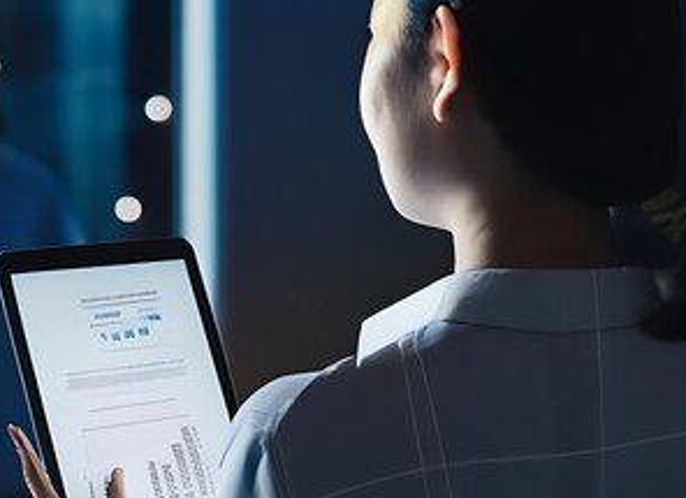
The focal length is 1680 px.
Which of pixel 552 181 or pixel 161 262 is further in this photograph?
pixel 161 262

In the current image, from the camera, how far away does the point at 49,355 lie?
4.06 ft

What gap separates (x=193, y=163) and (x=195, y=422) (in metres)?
1.78

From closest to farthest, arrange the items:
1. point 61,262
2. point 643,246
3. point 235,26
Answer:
1. point 643,246
2. point 61,262
3. point 235,26

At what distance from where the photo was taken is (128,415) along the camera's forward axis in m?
1.24

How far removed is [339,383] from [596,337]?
158mm

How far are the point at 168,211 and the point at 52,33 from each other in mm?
387

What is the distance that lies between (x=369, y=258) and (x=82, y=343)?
184 centimetres

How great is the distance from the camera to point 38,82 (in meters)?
2.97

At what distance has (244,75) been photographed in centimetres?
294

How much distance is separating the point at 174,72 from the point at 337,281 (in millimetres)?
479

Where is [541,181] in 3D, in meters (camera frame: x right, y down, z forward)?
(0.11, -0.04, 0.93)

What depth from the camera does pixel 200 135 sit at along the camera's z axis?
2988 millimetres

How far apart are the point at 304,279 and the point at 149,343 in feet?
5.70

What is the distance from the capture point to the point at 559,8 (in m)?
0.89

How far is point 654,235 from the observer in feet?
3.41

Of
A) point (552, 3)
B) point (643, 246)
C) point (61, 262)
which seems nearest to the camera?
point (552, 3)

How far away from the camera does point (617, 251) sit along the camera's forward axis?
1011 mm

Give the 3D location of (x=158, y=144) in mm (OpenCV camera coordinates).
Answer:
(-334, -189, 3031)

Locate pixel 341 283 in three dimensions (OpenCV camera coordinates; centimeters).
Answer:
(0, 6, 306)

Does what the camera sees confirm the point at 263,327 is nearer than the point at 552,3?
No

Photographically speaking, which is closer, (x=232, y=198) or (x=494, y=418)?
(x=494, y=418)

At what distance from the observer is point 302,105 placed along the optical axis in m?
2.99
